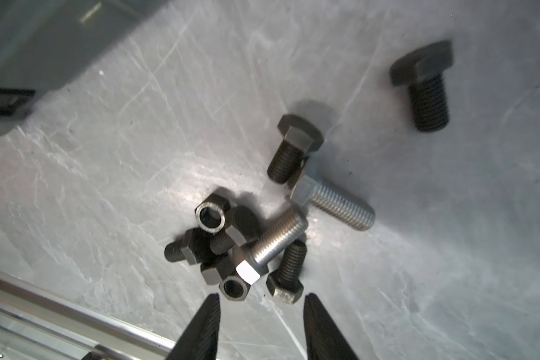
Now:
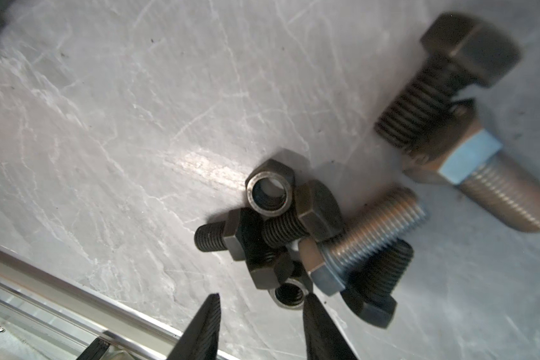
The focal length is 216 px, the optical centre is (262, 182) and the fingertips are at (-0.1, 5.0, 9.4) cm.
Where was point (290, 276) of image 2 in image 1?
[231, 274]
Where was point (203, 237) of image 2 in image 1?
[169, 250]
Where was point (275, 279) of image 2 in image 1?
[218, 277]
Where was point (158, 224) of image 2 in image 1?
[139, 244]
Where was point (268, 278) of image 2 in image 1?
[214, 276]
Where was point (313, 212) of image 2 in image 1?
[232, 227]
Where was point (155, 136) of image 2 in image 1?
[135, 182]
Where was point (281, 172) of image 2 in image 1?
[216, 202]
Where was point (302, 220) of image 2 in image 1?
[228, 233]
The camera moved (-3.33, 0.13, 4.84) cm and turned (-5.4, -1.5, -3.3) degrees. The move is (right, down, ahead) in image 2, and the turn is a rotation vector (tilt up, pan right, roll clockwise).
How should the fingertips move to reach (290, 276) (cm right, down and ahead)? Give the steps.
In image 1: (231, 274)
Lens distortion: small
With the camera's turn undone = (231, 274) rotated by (5.4, 1.5, 3.3) degrees = (233, 249)
Parallax in x = 233 − 290 = -57 px
Pixels from centre = 233 − 262 = -29 px
Depth = (focal length × move right − pixels from centre × move ahead) / parallax = (216 × (-3.33) − (-29) × 4.84) / (-57) = (-719.28 − (-140.36)) / (-57) = -578.92 / (-57) = 10.2 cm
Right of the camera ≈ 1.4 cm
Down from the camera ≈ 4.2 cm
From the fingertips = (right, down, depth) − fingertips = (1.4, 4.2, 10.2) − (-0.1, 5.0, 9.4) = (1.5, -0.8, 0.8) cm
Between the fingers? maybe
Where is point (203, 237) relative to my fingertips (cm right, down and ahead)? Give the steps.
In image 1: (169, 250)
Lens distortion: small
With the camera's turn undone = (169, 250) rotated by (5.4, 1.5, 3.3) degrees = (175, 223)
Parallax in x = 175 − 203 = -28 px
Pixels from centre = 175 − 262 = -87 px
Depth = (focal length × move right − pixels from centre × move ahead) / parallax = (216 × (-3.33) − (-87) × 4.84) / (-28) = (-719.28 − (-421.08)) / (-28) = -298.2 / (-28) = 10.7 cm
Right of the camera ≈ -2.9 cm
Down from the camera ≈ 2.5 cm
From the fingertips = (right, down, depth) − fingertips = (-2.9, 2.5, 10.7) − (-0.1, 5.0, 9.4) = (-2.8, -2.5, 1.3) cm
Between the fingers? no
